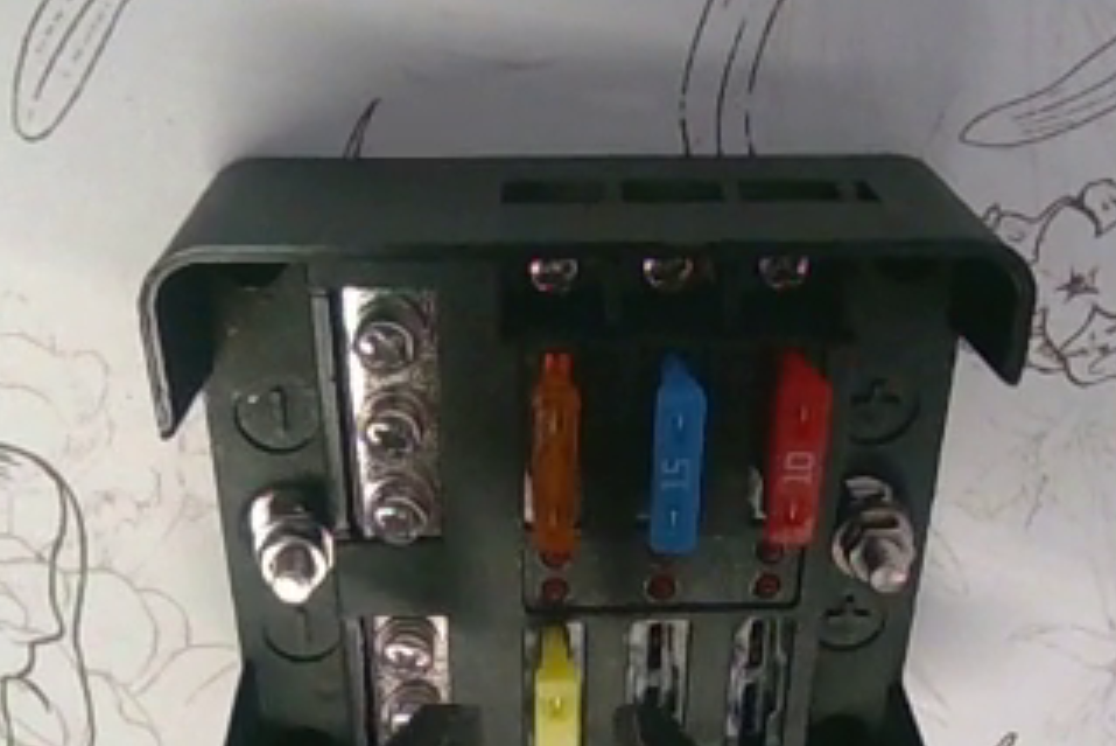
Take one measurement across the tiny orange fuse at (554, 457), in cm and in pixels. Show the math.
Real span ≈ 2.2 cm
Opposite edges: (554, 351), (554, 558)
Span in pixels = 558 − 351 = 207 px
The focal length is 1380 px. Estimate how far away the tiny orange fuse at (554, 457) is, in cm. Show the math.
Depth = focal length × real span / span in pixels = 1380 × 2.2 / 207 = 14.7 cm
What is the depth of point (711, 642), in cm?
16.5
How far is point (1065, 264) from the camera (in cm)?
16.9
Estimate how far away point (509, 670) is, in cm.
16.7
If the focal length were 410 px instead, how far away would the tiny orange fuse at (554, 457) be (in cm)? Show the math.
Depth = focal length × real span / span in pixels = 410 × 2.2 / 207 = 4.4 cm
